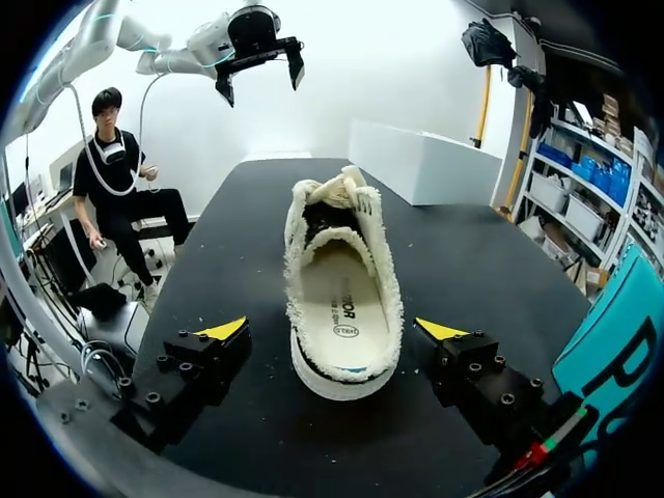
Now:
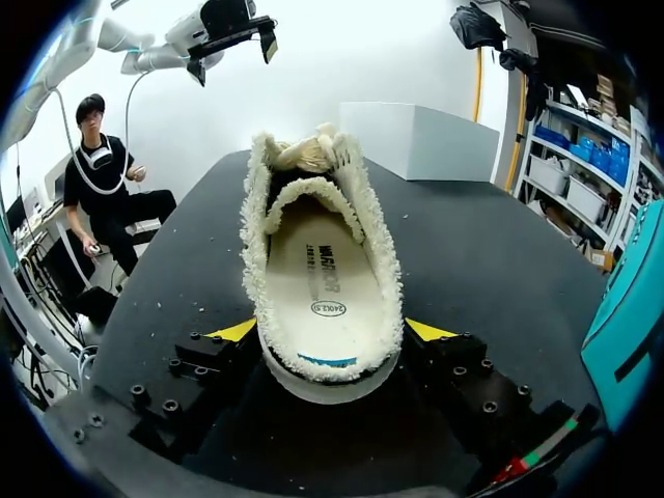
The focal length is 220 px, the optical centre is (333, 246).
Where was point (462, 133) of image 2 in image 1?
[466, 161]
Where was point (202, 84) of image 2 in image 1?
[231, 105]
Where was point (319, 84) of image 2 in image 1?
[330, 96]
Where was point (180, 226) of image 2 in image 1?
[207, 239]
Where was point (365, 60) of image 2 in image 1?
[377, 74]
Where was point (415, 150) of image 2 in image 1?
[422, 178]
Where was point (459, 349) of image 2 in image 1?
on the gripper
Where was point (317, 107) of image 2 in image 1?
[328, 118]
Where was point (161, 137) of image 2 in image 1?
[172, 137]
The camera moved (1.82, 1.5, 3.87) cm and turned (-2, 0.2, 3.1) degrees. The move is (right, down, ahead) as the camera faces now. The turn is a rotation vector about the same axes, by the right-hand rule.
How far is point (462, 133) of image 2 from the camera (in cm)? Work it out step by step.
Match in image 1: (466, 161)
Lens distortion: too large to triangulate
Estimated depth ≈ 34.6 cm
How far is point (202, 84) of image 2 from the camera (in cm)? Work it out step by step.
Match in image 1: (231, 105)
Lens distortion: too large to triangulate
Estimated depth ≈ 18.7 cm
